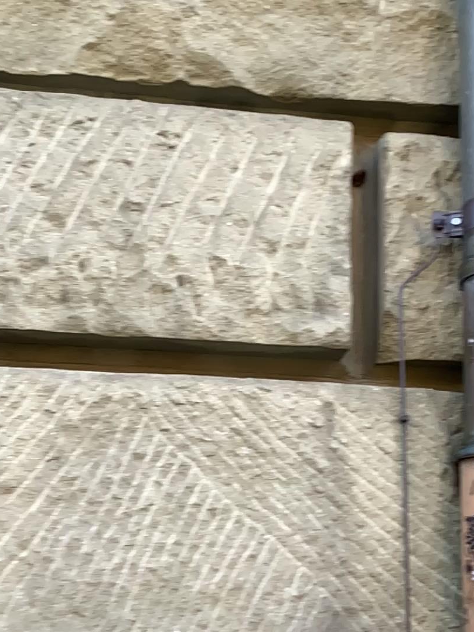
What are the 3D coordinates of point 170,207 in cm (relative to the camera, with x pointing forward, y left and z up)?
(164, 11, 19)

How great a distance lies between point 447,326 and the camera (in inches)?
65.3

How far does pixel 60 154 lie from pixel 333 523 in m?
0.79

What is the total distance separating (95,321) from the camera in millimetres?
1570

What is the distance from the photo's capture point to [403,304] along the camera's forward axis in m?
1.70

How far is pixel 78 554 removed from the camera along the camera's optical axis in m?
1.46

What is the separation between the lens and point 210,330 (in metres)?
1.59

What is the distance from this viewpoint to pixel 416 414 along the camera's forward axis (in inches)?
62.6

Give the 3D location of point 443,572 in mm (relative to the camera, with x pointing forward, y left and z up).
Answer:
(1530, -346, -431)

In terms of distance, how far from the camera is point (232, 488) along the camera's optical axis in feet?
4.97

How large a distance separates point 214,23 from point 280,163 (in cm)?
32

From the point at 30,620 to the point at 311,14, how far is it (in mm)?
1221

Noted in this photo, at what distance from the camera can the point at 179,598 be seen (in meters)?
1.47

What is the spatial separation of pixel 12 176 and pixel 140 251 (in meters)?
0.25

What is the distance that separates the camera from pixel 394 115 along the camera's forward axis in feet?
6.12

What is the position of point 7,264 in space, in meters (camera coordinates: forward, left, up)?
(1.58, 0.38, 0.08)
